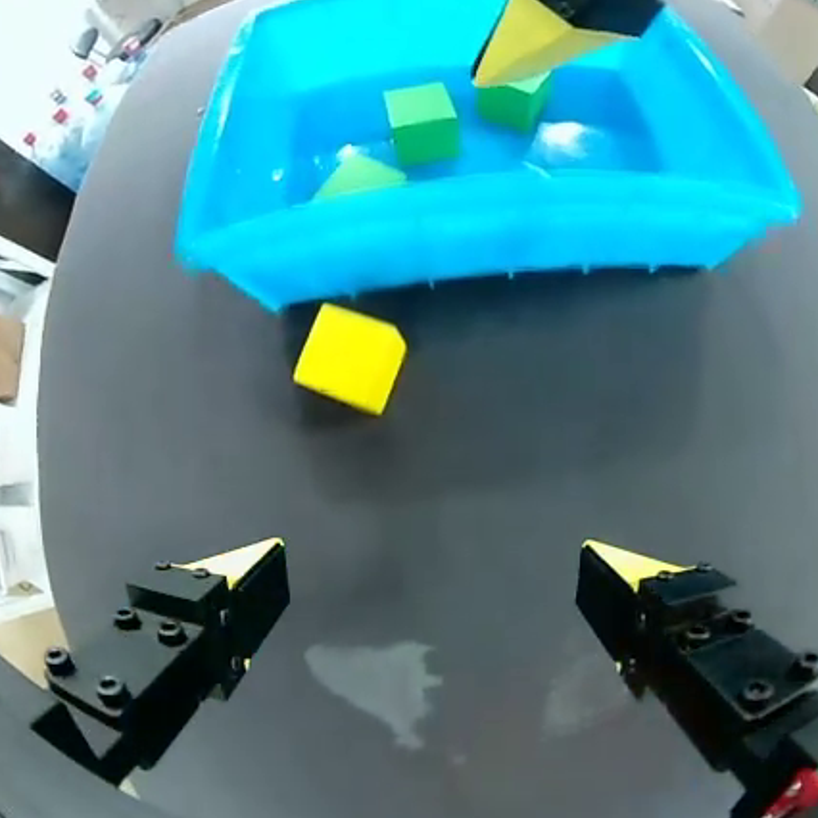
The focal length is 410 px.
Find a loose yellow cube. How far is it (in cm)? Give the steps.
Pixel: (352, 358)
Edges: (336, 400), (367, 316)
Size in pixels = √((367 - 336)² + (400 - 316)²) = 90 px
Real size ≈ 3.3 cm
Distance = focal length · real size / size in pixels = 410 · 3.3 / 90 = 15.0 cm
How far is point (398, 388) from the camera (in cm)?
16.9
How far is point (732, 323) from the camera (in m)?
0.161
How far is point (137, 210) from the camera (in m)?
0.198
